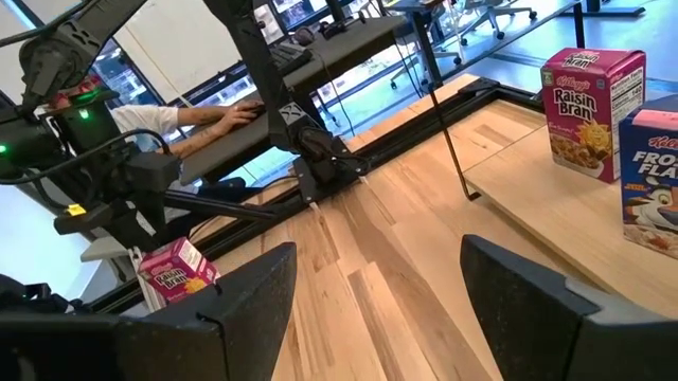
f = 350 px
Pushing it toward the image centre, which direction does the blue box seen at 648,128 go: left or right?
Answer:
Left
Which side of the frame should the arm head for if it wants to avoid the pink Raisin Bran cereal box seen at 591,78: left or right?
Answer:
Left
